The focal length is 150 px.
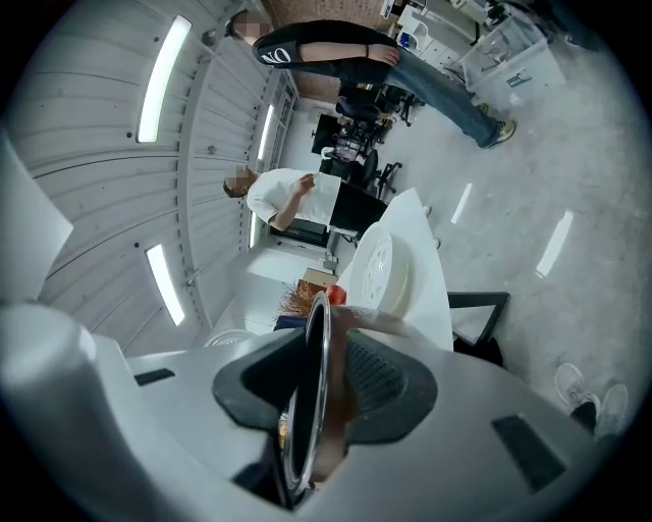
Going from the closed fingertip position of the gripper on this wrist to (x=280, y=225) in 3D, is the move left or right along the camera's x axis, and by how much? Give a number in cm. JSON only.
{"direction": "left", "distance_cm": 27.3}

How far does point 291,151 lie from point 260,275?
3627 millimetres

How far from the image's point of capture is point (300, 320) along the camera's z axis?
0.400 metres

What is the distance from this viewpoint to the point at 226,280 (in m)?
3.553

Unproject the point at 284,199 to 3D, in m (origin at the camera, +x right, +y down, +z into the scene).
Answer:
(-0.263, -0.362, 0.946)

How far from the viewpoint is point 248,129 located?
250.7 centimetres

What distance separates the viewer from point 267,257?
4.292 metres

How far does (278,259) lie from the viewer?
436.0 cm

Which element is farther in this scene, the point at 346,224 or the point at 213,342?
the point at 346,224

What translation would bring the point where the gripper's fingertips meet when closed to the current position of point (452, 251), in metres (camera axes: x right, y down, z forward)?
(0.908, -0.079, 0.796)

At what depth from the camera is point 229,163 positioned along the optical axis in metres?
2.422

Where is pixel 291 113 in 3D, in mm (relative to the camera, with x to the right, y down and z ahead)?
(-965, -4089, 3455)

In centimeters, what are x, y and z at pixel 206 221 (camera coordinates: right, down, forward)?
(-212.2, -59.4, 230.9)

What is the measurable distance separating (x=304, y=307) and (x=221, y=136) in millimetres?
3037

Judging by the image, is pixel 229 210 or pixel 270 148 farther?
pixel 270 148

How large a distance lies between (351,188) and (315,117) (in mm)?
4307

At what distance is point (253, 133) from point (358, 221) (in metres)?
3.544

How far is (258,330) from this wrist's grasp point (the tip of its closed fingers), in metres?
5.393

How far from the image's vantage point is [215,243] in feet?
9.045

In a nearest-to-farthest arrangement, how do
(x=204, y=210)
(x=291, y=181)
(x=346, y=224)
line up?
(x=291, y=181), (x=346, y=224), (x=204, y=210)

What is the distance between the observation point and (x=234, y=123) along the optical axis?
6.696 feet

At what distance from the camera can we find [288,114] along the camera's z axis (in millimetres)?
3379

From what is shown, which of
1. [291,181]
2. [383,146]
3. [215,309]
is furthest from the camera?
[215,309]

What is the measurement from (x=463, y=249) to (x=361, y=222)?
0.730 meters

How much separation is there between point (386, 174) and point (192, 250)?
124.43 inches

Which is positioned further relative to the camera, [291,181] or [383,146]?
[383,146]

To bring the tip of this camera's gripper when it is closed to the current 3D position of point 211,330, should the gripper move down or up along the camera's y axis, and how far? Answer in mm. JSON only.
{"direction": "down", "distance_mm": 1634}
